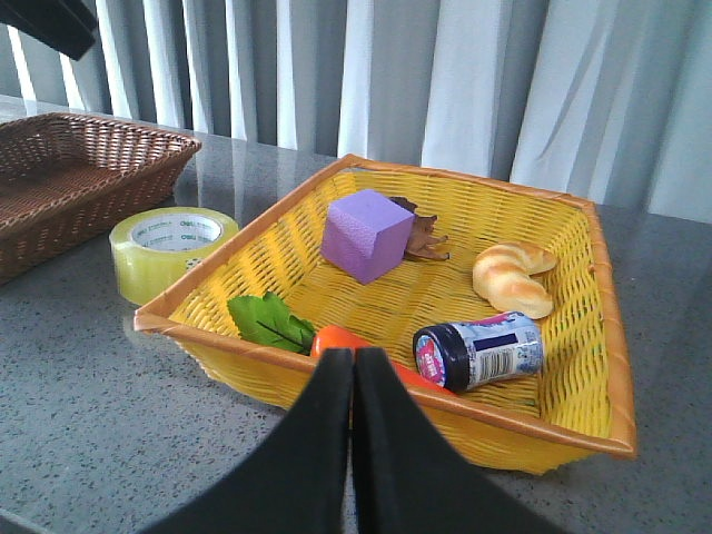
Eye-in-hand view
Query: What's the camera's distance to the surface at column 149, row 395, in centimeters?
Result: Somewhere near 38.1 centimeters.
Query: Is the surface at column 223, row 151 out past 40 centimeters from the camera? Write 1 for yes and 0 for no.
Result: 1
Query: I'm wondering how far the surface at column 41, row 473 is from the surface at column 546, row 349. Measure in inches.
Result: roughly 14.0 inches
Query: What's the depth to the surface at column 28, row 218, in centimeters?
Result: About 45.9 centimeters.
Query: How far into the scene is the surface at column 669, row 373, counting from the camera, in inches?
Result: About 17.5 inches from the camera.
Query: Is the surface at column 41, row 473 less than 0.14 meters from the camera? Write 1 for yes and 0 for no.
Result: 0
